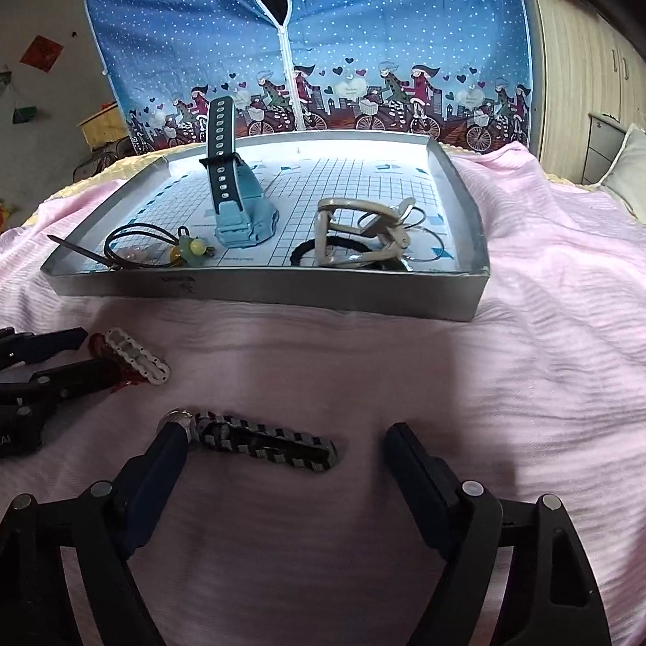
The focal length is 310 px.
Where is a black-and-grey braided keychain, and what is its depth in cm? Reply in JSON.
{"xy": [267, 443], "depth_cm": 11.1}
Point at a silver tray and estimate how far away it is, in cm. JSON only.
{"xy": [267, 293], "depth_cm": 16.1}
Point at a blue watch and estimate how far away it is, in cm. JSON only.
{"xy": [242, 209], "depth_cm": 18.4}
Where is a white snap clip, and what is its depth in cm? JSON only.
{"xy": [137, 358], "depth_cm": 15.6}
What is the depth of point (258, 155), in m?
0.32
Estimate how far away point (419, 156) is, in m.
0.26
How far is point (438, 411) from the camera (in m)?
0.11
